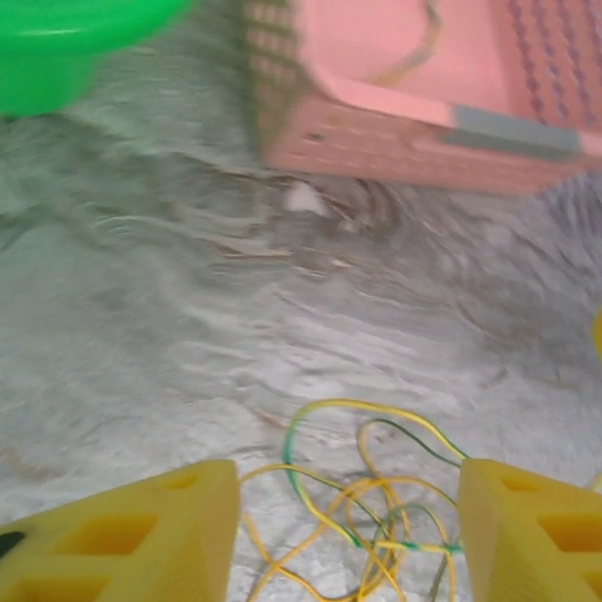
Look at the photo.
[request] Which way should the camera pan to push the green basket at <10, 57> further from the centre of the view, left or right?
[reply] Right
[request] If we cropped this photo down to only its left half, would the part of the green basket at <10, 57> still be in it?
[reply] Yes
